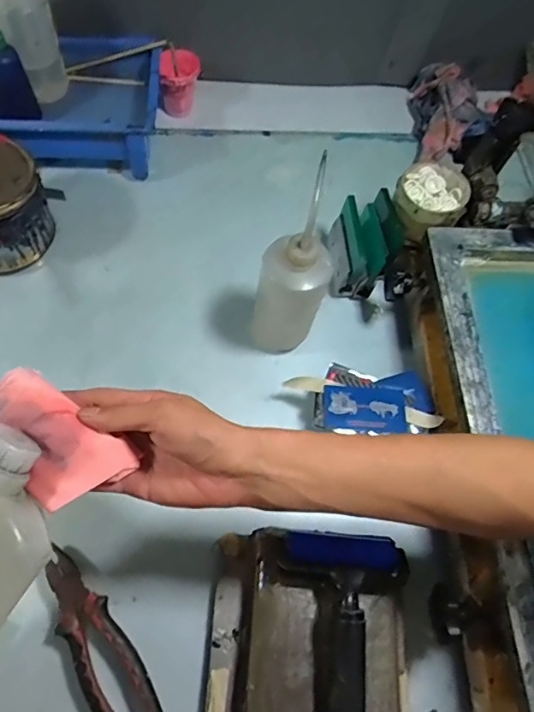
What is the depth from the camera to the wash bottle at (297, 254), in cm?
53.3
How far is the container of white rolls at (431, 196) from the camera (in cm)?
60.8
